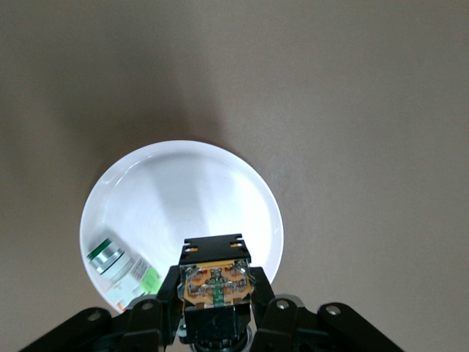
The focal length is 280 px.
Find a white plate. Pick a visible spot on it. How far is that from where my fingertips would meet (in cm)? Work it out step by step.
Where the fingertips would meet: pixel (217, 280), depth ≈ 16.4 cm
White plate: pixel (173, 191), depth ≈ 26.3 cm
Ahead = object depth − fingertip depth = 26.3 − 16.4 = 9.9 cm
Right of the fingertips ≈ -4.7 cm
Down from the fingertips ≈ -4.7 cm
Straight-line distance = √(ahead² + right² + down²) = √(9.9² + (-4.7)² + (-4.7)²) = 11.9 cm
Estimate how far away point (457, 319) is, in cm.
30.8
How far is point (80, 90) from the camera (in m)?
0.25
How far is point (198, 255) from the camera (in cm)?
14.0
